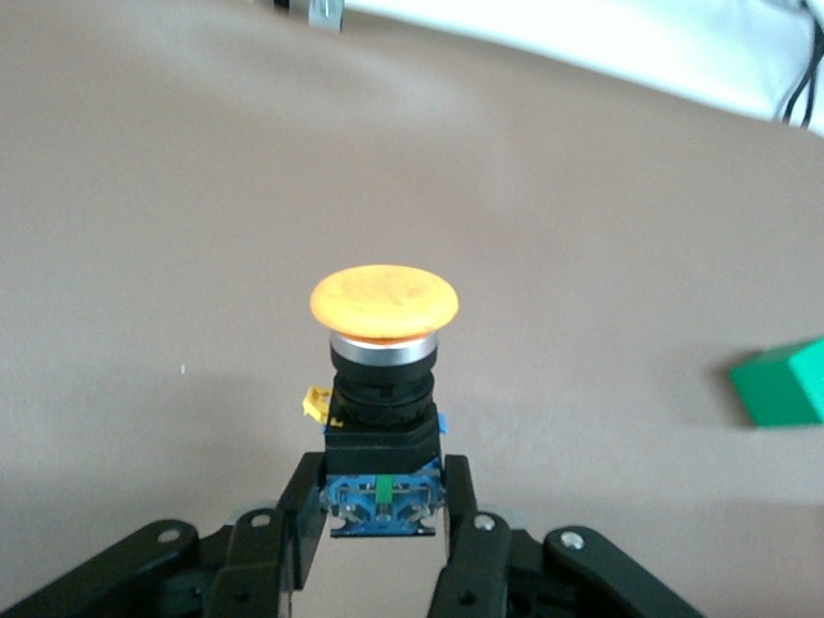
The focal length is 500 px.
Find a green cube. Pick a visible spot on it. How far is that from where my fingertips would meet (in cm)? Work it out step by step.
Where the fingertips would meet: at (384, 503), depth ≈ 16.4 cm
Green cube: at (779, 385), depth ≈ 34.5 cm
Ahead = object depth - fingertip depth = 34.5 - 16.4 = 18.1 cm
Right of the fingertips ≈ 26.4 cm
Down from the fingertips ≈ -1.3 cm
Distance = √(ahead² + right² + down²) = √(18.1² + 26.4² + (-1.3)²) = 32.0 cm
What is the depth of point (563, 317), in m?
0.352
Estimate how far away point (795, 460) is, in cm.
37.3
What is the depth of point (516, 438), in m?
0.319
